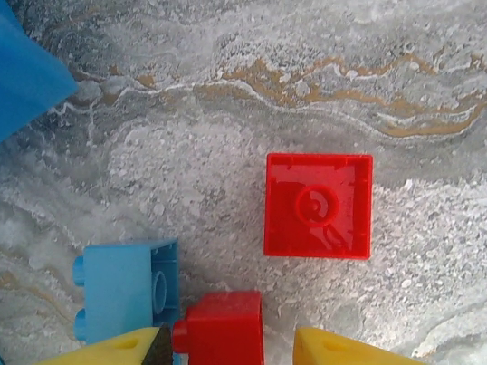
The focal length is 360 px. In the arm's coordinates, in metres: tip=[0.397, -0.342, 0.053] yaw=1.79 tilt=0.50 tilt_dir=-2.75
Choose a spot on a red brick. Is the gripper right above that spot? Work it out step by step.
Red brick: pixel (221, 353)
Where the gripper would land: (229, 347)
Offset right in the picture ≈ -0.002 m
Offset up in the picture ≈ -0.002 m
Picture right, in the arm's axes = (cos(yaw), sin(yaw)) = (cos(1.79), sin(1.79)) = (-0.217, 0.976)
Picture up, in the arm's axes = (-sin(yaw), cos(yaw)) = (-0.976, -0.217)
Move = offset right × picture right + offset up × picture up = -0.002 × (-0.217, 0.976) + (-0.002) × (-0.976, -0.217) = (0.002, -0.002) m
Goal = tip + move = (0.397, -0.342) + (0.002, -0.002) = (0.399, -0.344) m
Distance to move = √(0.002² + (-0.002)²) = 0.003 m
Lined up (within 0.02 m)? 0.003 < 0.02, so yes
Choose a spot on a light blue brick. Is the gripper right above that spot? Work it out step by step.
Light blue brick: pixel (122, 290)
Where the gripper would land: (229, 347)
Offset right in the picture ≈ -0.029 m
Offset up in the picture ≈ 0.015 m
Picture right, in the arm's axes = (cos(yaw), sin(yaw)) = (cos(1.79), sin(1.79)) = (-0.217, 0.976)
Picture up, in the arm's axes = (-sin(yaw), cos(yaw)) = (-0.976, -0.217)
Move = offset right × picture right + offset up × picture up = -0.029 × (-0.217, 0.976) + 0.015 × (-0.976, -0.217) = (-0.008, -0.032) m
Goal = tip + move = (0.397, -0.342) + (-0.008, -0.032) = (0.389, -0.374) m
Distance to move = √((-0.008)² + (-0.032)²) = 0.033 m
Lined up (within 0.02 m)? 0.033 ≥ 0.02, so no
